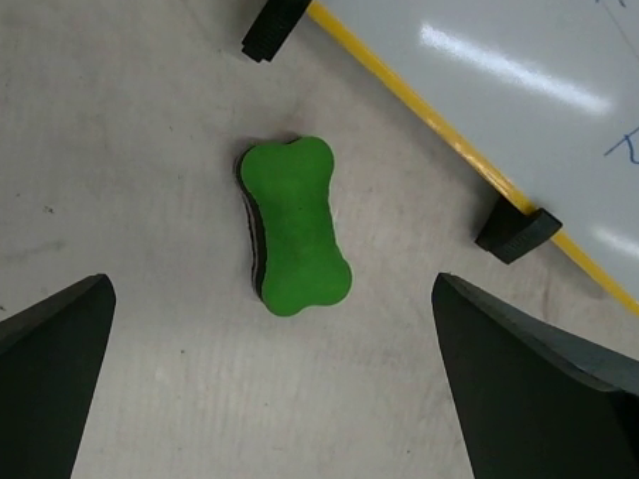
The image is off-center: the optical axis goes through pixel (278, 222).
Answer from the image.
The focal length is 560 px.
Input: State the position of the small green eraser relative to the fingertips of the gripper as x, y, z values in centimetres, with the camera axes being x right, y down, z forward.
Output: (0.5, -3.5, 7.5)
